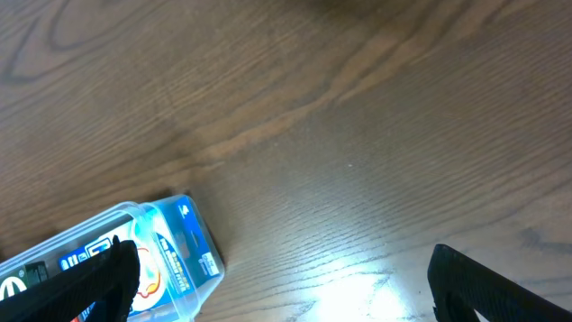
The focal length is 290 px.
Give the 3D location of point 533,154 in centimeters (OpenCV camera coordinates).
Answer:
(21.8, -0.6, 25.6)

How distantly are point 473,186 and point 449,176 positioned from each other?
0.072ft

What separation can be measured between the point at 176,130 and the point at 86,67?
0.493 ft

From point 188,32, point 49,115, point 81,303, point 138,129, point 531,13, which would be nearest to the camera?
point 81,303

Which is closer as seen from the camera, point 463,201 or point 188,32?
point 463,201

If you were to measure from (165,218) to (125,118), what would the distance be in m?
0.144

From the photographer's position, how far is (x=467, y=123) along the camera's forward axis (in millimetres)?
267

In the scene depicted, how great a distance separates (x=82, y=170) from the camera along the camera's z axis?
15.03 inches

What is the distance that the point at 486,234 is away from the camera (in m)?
0.272

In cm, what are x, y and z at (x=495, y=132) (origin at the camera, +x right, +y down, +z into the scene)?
(18.8, -2.6, 26.2)

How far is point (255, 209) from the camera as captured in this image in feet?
1.072

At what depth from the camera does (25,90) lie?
0.391 meters

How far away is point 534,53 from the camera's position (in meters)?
0.249

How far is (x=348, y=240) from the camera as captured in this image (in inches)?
11.99

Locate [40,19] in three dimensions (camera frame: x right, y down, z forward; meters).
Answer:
(-0.318, -0.184, 0.372)

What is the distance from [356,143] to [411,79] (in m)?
0.078

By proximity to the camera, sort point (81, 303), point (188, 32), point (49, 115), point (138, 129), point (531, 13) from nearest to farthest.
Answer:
1. point (81, 303)
2. point (531, 13)
3. point (188, 32)
4. point (138, 129)
5. point (49, 115)

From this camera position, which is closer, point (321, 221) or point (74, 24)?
point (321, 221)

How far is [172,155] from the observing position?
0.345 m

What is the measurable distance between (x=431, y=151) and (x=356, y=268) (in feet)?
0.459

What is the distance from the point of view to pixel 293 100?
0.995 ft

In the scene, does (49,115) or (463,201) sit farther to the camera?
(49,115)

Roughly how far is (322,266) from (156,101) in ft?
0.880
